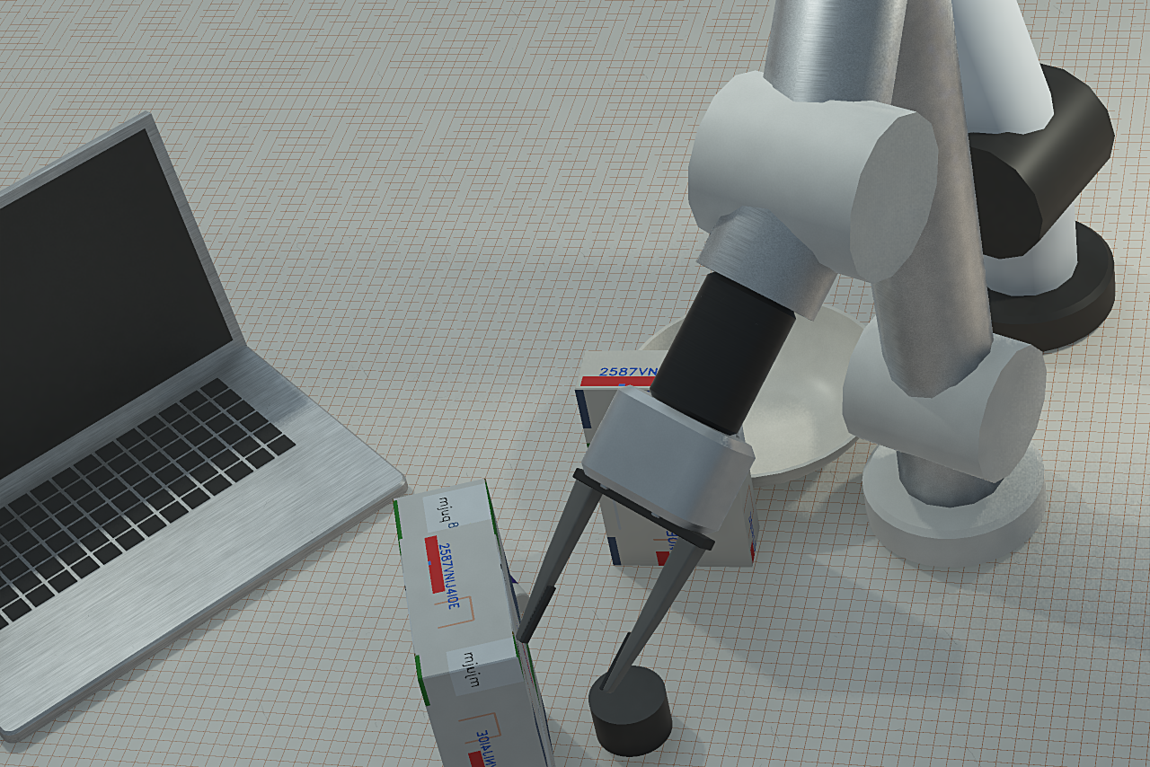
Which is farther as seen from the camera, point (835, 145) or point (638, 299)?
point (638, 299)

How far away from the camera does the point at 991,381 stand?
68.23 inches

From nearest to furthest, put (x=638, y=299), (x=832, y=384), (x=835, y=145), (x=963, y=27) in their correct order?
(x=835, y=145), (x=963, y=27), (x=832, y=384), (x=638, y=299)

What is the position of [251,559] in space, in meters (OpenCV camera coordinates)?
(-0.229, 0.125, 1.923)

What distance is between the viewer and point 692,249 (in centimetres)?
212.3

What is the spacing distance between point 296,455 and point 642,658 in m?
0.341

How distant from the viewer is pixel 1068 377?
1.943m

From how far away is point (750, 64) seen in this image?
229.7cm

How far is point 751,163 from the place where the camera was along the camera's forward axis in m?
1.438

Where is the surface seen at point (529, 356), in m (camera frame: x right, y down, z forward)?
(-0.034, -0.021, 2.059)

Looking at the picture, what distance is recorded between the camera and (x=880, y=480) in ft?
6.052

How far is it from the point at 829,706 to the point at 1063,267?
405 millimetres

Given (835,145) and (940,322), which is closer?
(835,145)

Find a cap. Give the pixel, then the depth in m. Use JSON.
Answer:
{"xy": [632, 713], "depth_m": 1.728}

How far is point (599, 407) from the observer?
177.6cm

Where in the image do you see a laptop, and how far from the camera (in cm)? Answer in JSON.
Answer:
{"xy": [140, 433], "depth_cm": 204.7}

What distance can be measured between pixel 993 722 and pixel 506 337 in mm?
543

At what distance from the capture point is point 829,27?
144.9 centimetres

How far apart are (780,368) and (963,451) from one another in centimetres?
26.6
